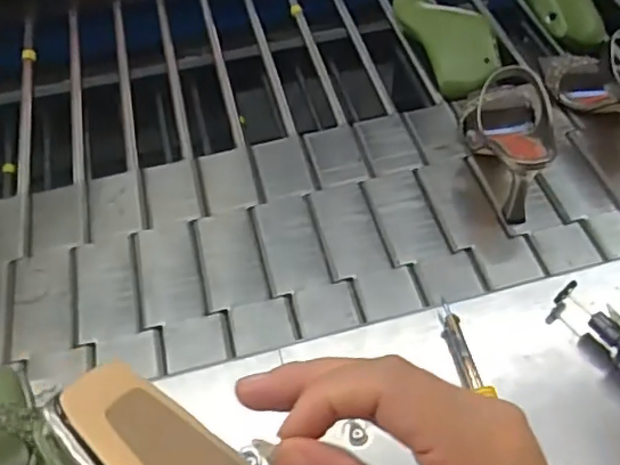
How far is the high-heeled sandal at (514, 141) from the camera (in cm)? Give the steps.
Endpoints: (464, 105), (524, 221)
Actual span: about 14.5 cm
Span in pixels = sqrt((524 - 464)^2 + (221 - 105)^2) = 131 px
Focal length: about 650 px
Distance = focal length * actual span / span in pixels = 650 * 14.5 / 131 = 71.9 cm
